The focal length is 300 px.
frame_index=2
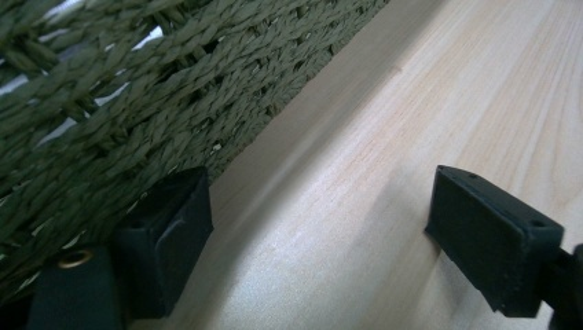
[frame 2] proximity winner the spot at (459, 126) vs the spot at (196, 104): The spot at (196, 104)
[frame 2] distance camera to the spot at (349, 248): 0.093 m
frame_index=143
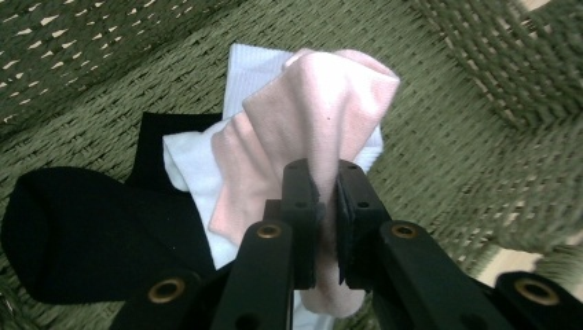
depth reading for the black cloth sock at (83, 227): 0.174 m
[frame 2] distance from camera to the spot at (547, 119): 0.122 m
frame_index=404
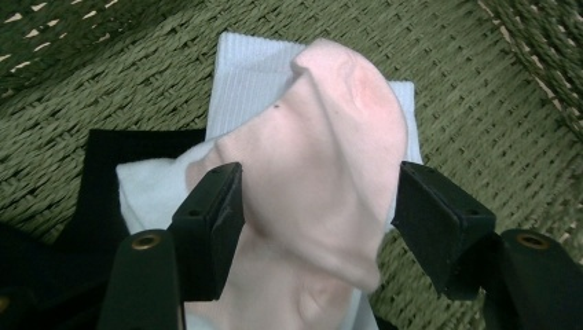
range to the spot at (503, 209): 0.196 m
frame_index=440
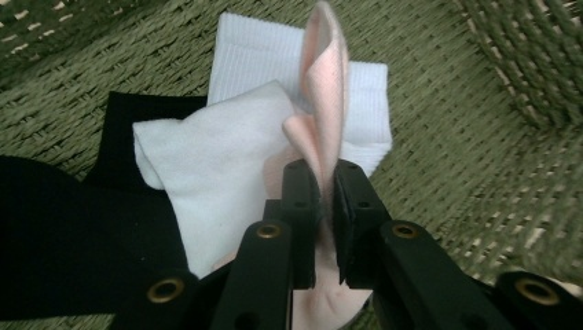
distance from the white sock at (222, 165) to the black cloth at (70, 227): 0.079 m
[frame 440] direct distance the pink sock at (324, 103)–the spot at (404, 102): 0.154 m
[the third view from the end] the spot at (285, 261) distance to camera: 0.060 m
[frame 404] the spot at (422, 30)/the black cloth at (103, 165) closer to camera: The black cloth at (103, 165)
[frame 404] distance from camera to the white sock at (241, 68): 0.160 m
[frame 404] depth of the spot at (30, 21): 0.124 m
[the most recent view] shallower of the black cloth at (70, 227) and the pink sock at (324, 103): The pink sock
